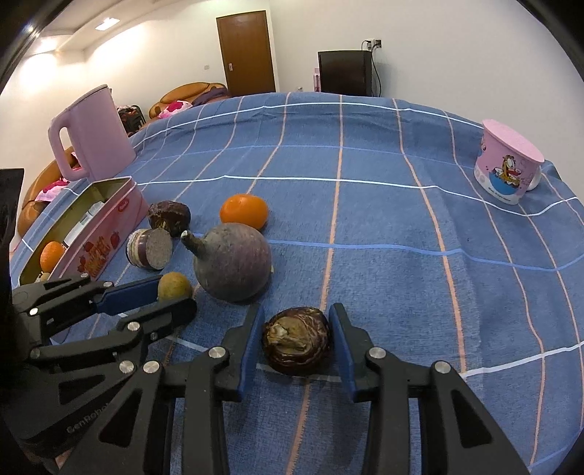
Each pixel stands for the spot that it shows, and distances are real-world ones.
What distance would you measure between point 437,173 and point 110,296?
1.121ft

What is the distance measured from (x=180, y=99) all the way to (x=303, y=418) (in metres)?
4.053

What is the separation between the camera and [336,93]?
1.499 metres

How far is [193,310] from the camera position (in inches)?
5.08

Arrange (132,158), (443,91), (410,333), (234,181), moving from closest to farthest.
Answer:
(410,333) < (234,181) < (132,158) < (443,91)

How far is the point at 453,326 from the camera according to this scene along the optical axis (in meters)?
0.107

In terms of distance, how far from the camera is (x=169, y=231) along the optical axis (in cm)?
17.3

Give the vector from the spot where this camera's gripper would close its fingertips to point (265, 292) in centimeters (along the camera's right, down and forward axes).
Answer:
(-2.0, -1.0, 1.3)

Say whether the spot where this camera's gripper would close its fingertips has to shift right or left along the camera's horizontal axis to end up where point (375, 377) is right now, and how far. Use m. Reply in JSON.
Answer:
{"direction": "right", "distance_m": 0.028}

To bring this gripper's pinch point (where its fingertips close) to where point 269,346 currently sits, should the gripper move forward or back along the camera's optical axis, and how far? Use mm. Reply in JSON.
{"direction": "back", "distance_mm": 29}

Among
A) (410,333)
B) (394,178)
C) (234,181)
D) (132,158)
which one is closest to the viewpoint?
(410,333)

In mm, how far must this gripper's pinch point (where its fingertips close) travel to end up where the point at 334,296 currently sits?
26

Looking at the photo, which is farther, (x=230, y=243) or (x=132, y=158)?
(x=132, y=158)

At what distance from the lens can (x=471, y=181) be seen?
216mm

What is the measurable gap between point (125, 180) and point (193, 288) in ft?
0.582

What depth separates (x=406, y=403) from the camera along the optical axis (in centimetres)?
4.9

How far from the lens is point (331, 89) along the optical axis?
153.8cm

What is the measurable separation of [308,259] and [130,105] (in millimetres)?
4640

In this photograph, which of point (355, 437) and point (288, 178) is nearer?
point (355, 437)

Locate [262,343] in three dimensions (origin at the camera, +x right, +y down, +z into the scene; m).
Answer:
(-0.016, 0.046, 0.105)

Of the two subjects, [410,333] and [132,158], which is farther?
[132,158]

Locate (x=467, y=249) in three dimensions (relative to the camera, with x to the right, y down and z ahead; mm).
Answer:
(143, -2, 145)

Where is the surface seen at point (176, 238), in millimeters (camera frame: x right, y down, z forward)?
(-108, -12, 186)

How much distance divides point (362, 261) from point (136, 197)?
240 mm

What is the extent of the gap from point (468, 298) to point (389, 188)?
0.133 m

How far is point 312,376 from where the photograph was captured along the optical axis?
0.345ft

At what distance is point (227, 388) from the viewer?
0.064m
